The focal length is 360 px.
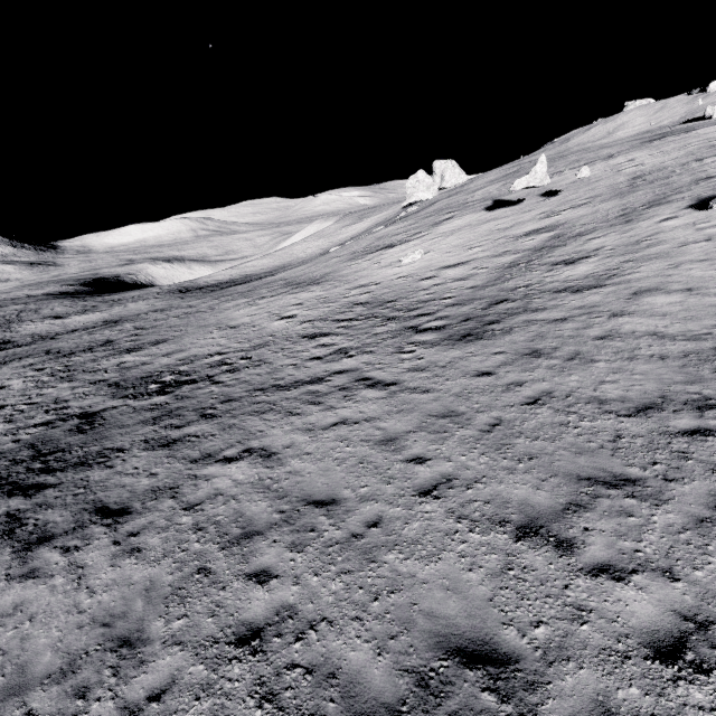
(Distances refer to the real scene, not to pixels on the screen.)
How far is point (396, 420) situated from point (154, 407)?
11139 mm

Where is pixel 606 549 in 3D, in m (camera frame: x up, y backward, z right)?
(-3.05, -5.70, 3.96)

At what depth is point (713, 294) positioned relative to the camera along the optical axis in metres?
11.7

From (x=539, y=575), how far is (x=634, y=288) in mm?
12811

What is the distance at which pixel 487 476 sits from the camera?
769 centimetres

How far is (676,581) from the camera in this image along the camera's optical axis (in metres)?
5.07

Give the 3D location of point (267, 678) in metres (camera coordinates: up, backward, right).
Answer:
(-4.60, -5.14, -1.29)

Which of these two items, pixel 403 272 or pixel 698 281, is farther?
pixel 403 272

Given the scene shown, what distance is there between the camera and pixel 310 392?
13.5m

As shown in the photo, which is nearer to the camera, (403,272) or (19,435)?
(19,435)

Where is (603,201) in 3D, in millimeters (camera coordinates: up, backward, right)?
(10558, -24219, 16613)

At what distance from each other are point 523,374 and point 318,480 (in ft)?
22.5

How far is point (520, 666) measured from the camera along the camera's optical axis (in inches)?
182

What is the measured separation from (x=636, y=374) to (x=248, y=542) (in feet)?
34.3

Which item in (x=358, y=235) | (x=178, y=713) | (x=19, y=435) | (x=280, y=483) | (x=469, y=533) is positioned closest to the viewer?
(x=178, y=713)

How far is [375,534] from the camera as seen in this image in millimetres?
7016

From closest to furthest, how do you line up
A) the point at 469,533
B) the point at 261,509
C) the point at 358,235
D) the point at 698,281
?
the point at 469,533, the point at 261,509, the point at 698,281, the point at 358,235

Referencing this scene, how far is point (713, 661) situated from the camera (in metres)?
4.23

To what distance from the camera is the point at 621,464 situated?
23.4 ft

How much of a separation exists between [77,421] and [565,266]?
23922 mm

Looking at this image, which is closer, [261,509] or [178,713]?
[178,713]

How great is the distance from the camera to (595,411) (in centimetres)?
867

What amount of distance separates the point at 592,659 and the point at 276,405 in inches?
419
